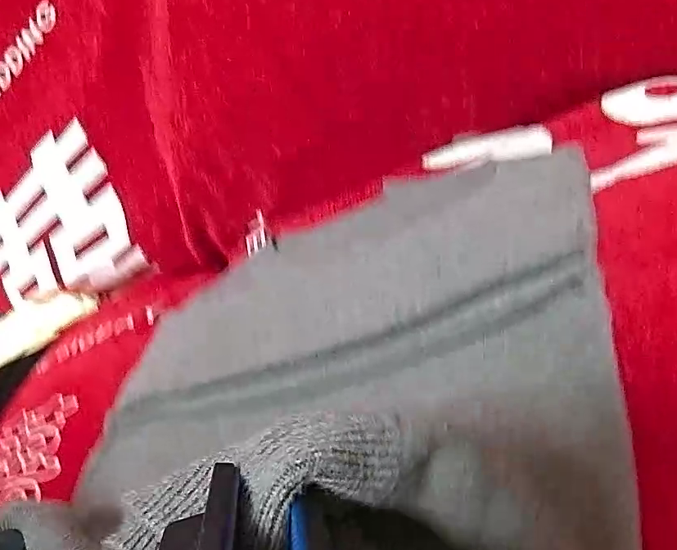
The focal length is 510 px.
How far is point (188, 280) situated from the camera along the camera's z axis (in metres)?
0.648

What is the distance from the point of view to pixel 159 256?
63.2 cm

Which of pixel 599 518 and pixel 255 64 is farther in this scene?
pixel 255 64

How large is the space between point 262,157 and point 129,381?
257 mm

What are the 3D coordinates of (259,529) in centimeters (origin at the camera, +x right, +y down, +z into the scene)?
(-1.6, 5.4, 9.8)

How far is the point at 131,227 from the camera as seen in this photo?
2.035 feet

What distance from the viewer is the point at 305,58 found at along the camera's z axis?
1.415 feet

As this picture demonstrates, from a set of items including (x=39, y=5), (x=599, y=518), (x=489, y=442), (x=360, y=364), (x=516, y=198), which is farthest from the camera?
(x=39, y=5)

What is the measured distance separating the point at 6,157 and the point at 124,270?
0.278 meters

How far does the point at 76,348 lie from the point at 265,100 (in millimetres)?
428

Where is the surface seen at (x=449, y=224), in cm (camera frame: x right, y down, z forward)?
(7.8, -3.7, 35.1)

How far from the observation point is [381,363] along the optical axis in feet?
0.889

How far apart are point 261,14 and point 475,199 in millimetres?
257

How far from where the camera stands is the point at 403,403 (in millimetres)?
249

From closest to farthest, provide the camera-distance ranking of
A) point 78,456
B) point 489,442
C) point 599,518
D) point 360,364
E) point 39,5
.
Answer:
point 599,518
point 489,442
point 360,364
point 78,456
point 39,5

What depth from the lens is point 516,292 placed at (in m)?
0.243

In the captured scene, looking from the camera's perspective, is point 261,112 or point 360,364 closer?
point 360,364

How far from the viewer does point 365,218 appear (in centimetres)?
44.5

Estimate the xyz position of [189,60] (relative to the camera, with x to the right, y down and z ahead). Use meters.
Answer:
(-0.144, -0.228, 0.476)

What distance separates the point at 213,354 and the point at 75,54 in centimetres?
45.2

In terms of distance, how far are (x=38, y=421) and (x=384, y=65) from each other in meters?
0.548

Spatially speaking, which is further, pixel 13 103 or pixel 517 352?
pixel 13 103

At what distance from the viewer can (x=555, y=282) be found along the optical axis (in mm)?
234
